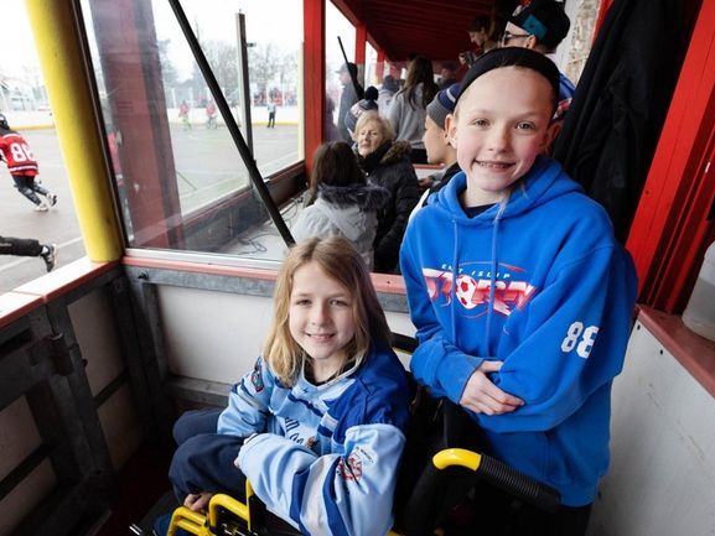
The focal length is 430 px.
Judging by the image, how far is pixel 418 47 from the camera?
41.5 ft

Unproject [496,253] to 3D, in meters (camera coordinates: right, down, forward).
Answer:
(0.26, -0.03, 0.84)

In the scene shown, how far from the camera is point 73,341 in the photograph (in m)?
1.33

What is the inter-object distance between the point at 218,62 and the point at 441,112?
194cm

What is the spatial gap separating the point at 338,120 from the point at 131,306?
4076mm

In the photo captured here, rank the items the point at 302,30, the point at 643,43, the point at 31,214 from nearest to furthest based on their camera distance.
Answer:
the point at 643,43 < the point at 31,214 < the point at 302,30

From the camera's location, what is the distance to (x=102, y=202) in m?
1.45

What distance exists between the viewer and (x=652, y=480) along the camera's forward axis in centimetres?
108

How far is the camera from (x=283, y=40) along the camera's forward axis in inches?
162

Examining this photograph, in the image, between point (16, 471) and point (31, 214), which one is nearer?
point (16, 471)

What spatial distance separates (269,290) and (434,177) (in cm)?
129

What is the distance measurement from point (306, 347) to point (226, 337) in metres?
0.79

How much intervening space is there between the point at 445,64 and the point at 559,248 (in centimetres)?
608

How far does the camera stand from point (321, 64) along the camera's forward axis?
4.44 m

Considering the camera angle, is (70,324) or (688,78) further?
(70,324)

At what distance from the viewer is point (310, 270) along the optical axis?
39.7 inches

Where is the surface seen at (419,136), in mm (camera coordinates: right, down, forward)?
(520, -1132, 3748)

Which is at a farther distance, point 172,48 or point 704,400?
point 172,48

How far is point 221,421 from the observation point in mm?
1133

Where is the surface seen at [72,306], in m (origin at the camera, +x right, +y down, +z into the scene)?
(-1.00, 0.14, 1.41)

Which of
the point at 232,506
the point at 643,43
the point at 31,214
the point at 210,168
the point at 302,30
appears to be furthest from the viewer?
the point at 302,30

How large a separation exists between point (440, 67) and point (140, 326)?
6191mm

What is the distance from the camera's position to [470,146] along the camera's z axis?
0.78 m
